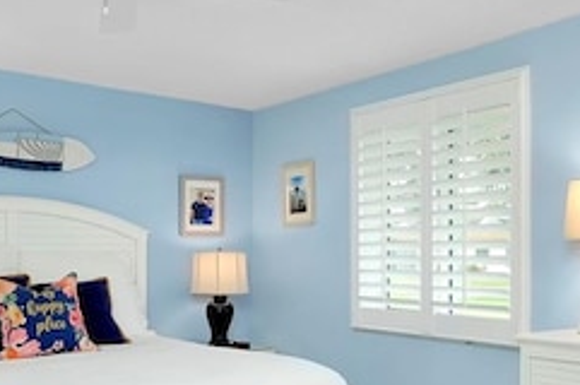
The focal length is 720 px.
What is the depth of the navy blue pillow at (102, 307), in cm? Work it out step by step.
Endpoints: (88, 279), (110, 345)
True size ≈ 38.3 cm
Size in the image = sqrt((110 - 88)^2 + (345 - 279)^2) = 70 px
Distance = focal length * true size / size in the image = 720 * 38.3 / 70 = 393.9 cm
